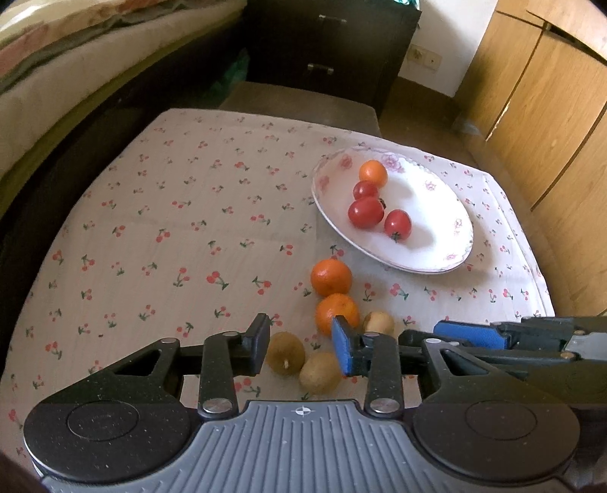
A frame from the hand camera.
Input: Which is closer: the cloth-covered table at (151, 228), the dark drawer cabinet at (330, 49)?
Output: cloth-covered table
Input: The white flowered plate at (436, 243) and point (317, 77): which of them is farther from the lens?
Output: point (317, 77)
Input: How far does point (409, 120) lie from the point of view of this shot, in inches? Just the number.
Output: 43.5
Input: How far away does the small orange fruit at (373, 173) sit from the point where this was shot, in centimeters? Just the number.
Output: 30.0
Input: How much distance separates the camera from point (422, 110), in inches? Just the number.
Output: 47.9
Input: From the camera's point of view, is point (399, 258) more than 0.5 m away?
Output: No
